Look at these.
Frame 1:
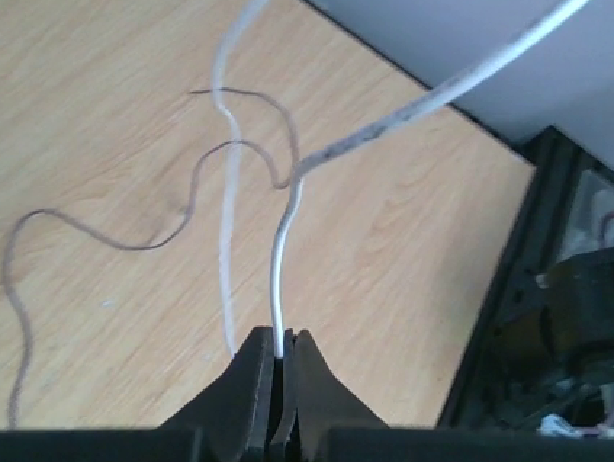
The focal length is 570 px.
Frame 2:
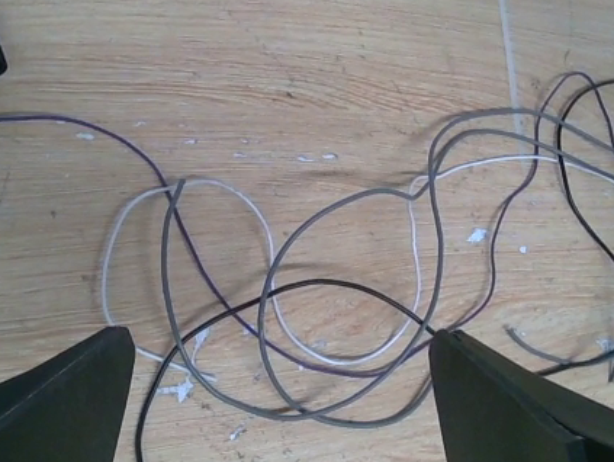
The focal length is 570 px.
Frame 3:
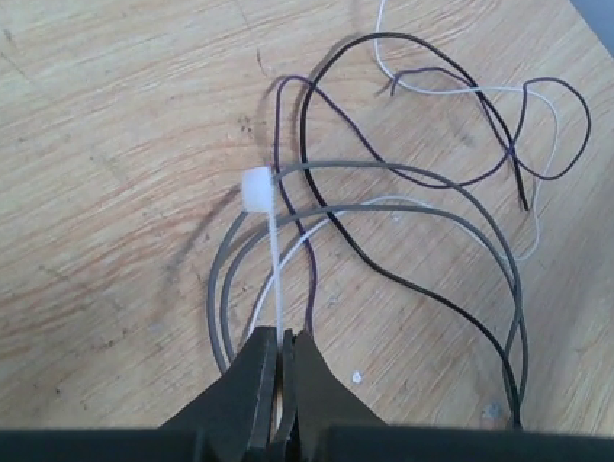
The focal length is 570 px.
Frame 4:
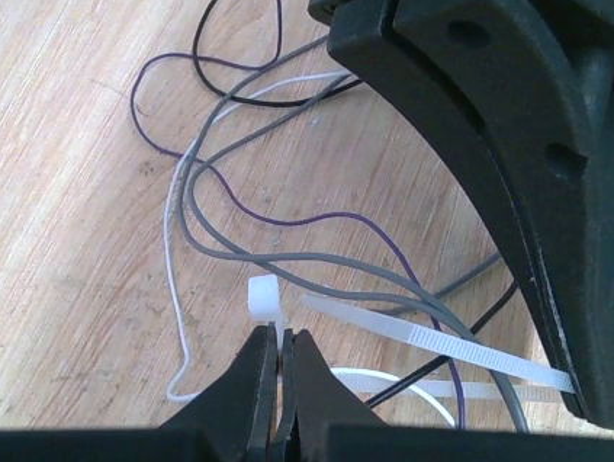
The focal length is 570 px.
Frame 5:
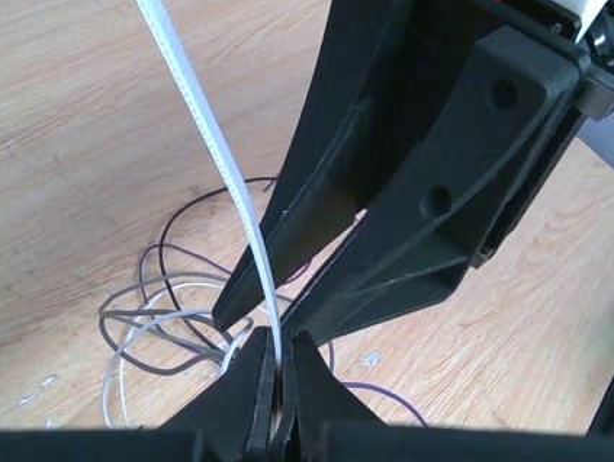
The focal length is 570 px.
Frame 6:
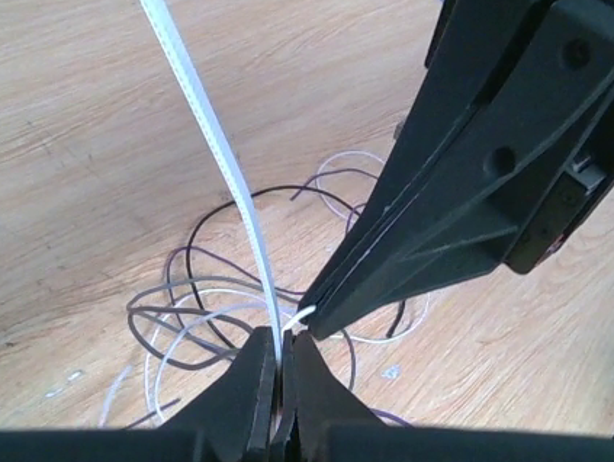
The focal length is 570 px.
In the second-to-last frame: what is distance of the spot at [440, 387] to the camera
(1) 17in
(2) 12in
1
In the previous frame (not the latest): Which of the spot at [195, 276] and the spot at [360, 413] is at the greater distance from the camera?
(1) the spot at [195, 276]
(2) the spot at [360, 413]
1
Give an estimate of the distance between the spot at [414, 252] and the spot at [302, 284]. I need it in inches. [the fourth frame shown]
2in
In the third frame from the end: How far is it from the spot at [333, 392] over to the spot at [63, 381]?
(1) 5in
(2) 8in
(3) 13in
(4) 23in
2
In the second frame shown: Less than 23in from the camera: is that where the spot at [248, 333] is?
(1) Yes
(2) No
1
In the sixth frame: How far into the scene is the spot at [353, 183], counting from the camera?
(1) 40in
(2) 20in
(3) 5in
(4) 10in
2
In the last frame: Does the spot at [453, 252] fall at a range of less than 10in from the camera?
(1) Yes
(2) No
1
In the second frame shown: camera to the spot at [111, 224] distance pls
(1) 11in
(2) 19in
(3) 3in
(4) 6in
1
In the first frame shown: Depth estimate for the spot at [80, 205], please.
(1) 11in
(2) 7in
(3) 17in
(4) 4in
3
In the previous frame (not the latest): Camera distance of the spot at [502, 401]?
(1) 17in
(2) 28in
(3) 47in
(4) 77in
1
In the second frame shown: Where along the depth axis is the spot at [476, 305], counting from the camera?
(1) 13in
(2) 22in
1
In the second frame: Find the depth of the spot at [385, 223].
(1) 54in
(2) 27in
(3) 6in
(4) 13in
4
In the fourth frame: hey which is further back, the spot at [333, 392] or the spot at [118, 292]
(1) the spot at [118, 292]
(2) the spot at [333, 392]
1
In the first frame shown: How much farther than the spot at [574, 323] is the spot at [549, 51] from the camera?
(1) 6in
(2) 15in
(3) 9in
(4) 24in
3
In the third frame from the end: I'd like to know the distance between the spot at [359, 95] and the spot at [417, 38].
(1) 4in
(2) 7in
2
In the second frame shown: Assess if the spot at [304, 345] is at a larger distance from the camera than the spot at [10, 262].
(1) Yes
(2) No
1
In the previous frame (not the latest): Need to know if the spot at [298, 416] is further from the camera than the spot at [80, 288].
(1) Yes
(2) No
2
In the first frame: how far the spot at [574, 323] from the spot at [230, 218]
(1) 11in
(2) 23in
1
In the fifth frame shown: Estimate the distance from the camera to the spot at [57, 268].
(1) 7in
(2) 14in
2
